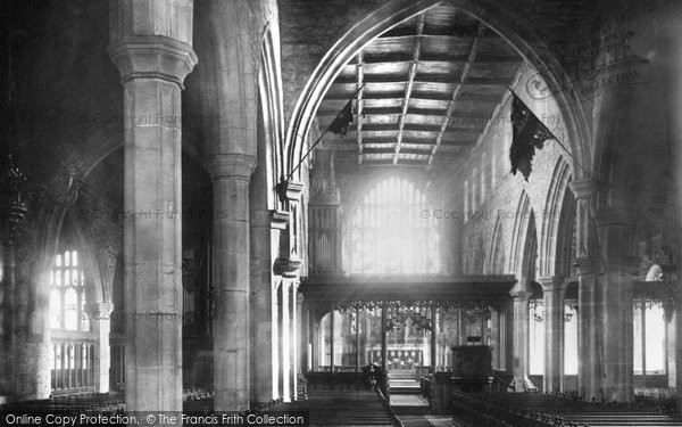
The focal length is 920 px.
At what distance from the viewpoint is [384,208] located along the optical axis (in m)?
43.3

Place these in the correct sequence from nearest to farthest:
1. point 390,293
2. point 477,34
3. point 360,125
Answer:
point 477,34, point 390,293, point 360,125

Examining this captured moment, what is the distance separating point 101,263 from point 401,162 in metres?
20.0

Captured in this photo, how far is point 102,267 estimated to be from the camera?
2478 centimetres

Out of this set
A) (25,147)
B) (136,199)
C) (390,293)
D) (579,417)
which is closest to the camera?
(136,199)

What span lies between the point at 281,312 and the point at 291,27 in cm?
615

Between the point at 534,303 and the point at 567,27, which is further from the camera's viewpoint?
the point at 534,303

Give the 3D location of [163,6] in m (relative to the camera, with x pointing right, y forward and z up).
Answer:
(-1.70, 8.81, 1.97)

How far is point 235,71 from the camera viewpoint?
44.9 ft

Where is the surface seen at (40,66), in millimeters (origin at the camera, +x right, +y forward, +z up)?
(-5390, 16562, 2629)

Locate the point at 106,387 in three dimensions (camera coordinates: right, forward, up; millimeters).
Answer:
(-6356, 25016, -4710)

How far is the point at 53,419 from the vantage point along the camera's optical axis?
36.5ft

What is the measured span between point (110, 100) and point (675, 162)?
35.4ft

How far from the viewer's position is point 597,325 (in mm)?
20375

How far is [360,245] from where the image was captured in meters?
43.5

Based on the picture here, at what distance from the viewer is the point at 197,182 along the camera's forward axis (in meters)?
24.2

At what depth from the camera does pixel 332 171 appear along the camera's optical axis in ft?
127

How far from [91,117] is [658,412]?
39.8 feet

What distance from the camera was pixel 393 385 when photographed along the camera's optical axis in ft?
121

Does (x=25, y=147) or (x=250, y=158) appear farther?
(x=25, y=147)

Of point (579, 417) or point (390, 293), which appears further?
point (390, 293)

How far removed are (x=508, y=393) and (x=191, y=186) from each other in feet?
31.5

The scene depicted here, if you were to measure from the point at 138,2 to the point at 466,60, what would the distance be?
62.5 ft
